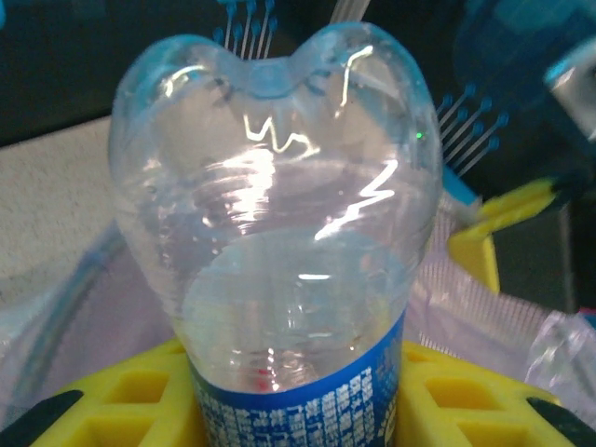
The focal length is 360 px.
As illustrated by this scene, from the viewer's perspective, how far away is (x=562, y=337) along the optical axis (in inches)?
8.13

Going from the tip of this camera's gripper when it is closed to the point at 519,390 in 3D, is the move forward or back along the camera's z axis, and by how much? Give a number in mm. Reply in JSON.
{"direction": "back", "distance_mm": 29}

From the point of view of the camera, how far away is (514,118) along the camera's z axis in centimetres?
57.5

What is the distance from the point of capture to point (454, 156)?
26.74 inches

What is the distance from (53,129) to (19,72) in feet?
0.30

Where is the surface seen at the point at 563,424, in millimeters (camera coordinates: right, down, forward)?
(41, 31, 55)

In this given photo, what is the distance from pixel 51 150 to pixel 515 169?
0.70 meters

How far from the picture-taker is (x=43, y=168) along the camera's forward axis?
44.7cm

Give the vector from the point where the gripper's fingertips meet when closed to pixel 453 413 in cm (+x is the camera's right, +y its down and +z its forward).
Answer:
(2.4, -0.3, -3.5)

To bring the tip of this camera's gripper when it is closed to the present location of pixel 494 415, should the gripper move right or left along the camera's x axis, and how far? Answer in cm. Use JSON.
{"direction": "right", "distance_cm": 3.0}

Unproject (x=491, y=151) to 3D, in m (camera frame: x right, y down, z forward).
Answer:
(0.335, -0.124, 0.624)

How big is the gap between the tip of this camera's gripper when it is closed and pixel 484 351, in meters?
0.19

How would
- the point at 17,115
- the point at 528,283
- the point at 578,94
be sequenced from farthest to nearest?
the point at 17,115
the point at 528,283
the point at 578,94

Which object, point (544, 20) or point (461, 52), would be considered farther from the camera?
point (461, 52)

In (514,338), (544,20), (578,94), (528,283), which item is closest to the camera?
(578,94)

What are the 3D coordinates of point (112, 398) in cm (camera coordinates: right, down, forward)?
(-3.2, 3.1, 6.3)

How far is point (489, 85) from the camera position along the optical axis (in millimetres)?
580

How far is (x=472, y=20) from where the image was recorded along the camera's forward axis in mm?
555

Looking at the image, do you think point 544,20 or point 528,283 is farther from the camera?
point 544,20

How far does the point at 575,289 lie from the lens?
175 mm

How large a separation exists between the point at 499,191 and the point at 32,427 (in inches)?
28.43

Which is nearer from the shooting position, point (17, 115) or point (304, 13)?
point (17, 115)

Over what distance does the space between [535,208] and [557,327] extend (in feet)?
0.25

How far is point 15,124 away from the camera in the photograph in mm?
438

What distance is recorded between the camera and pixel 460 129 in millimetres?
647

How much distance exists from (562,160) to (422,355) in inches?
24.40

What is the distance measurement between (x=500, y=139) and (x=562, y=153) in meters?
0.09
